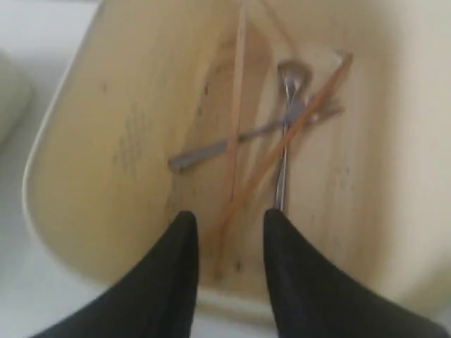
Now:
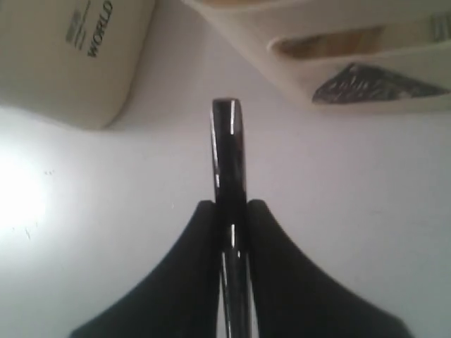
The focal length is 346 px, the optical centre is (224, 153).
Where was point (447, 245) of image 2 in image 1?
out of view
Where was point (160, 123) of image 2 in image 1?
out of view
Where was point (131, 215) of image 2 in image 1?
out of view
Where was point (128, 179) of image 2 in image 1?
out of view
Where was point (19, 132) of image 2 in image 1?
out of view
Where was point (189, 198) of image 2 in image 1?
out of view
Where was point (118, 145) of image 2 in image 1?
out of view
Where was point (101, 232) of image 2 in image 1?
out of view
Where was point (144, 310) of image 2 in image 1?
on the gripper
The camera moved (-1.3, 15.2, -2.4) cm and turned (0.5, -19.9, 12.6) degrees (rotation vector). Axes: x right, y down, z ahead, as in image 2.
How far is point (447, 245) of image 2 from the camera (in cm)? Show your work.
Same point in image 1: out of view, so can't triangulate
Depth by eye: about 20.8 cm
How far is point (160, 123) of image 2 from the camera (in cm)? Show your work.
Same point in image 1: out of view, so can't triangulate
Depth by eye: about 35.7 cm
